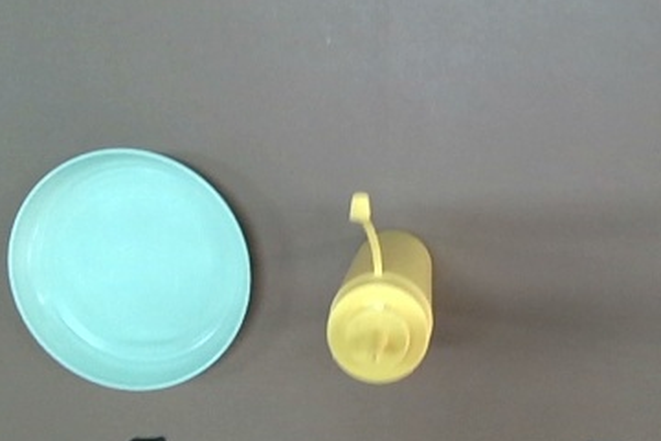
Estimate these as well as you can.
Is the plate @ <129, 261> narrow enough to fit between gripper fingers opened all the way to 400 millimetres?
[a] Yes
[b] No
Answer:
[a] Yes
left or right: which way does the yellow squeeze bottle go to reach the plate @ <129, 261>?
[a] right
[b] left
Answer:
[b] left
